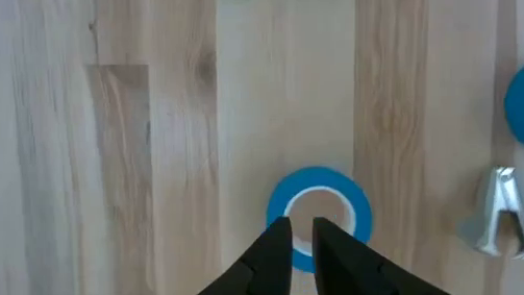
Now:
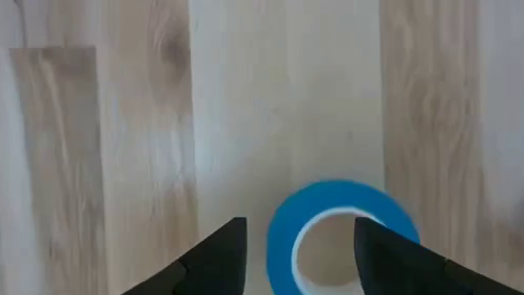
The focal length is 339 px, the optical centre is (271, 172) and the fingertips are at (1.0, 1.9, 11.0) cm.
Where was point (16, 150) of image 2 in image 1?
[90, 140]
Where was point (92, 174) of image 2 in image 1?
[144, 158]
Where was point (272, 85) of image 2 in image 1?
[274, 96]
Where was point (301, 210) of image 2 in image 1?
[291, 187]
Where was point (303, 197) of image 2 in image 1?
[293, 178]
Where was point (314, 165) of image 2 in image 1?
[302, 155]
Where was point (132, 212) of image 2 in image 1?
[172, 185]
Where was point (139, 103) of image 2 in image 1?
[178, 107]
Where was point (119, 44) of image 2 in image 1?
[164, 62]
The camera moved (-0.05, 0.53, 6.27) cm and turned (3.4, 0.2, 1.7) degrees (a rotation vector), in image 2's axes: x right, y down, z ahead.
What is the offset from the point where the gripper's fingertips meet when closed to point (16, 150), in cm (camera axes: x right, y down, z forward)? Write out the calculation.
Same point in image 1: (90, 140)
Lens distortion: small
With the camera's turn undone = (90, 140) rotated by (-3.4, -0.2, -1.7) degrees = (89, 166)
Disparity in x = 89 - 16 = 73 px
Pixels from centre = 89 - 271 = -182 px
Depth = (focal length * move right - pixels from centre * move ahead) / disparity = (339 * (-0.05) - (-182) * 6.27) / 73 = (-16.95 - (-1141.14)) / 73 = 1124.19 / 73 = 15.4 cm
Right of the camera ~ -11.8 cm
Down from the camera ~ -1.0 cm
From the fingertips = (right, down, depth) - fingertips = (-11.8, -1.0, 15.4) - (1.0, 1.9, 11.0) = (-12.8, -2.9, 4.4) cm
Would closing now pinch that exact spot? no
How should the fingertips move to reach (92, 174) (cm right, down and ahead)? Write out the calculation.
Same point in image 1: (144, 158)
Lens distortion: small
With the camera's turn undone = (144, 158) rotated by (-3.4, -0.2, -1.7) degrees = (143, 182)
Disparity in x = 143 - 92 = 51 px
Pixels from centre = 143 - 271 = -128 px
Depth = (focal length * move right - pixels from centre * move ahead) / disparity = (339 * (-0.05) - (-128) * 6.27) / 51 = (-16.95 - (-802.56)) / 51 = 785.61 / 51 = 15.4 cm
Right of the camera = (x - centre x) * depth / focal length = (92 - 271) * 15.4 / 339 = -8.1 cm
Down from the camera = (y - centre y) * depth / focal length = (174 - 172) * 15.4 / 339 = 0.1 cm
From the fingertips = (right, down, depth) - fingertips = (-8.1, 0.1, 15.4) - (1.0, 1.9, 11.0) = (-9.1, -1.8, 4.4) cm
Would closing now pinch that exact spot? no
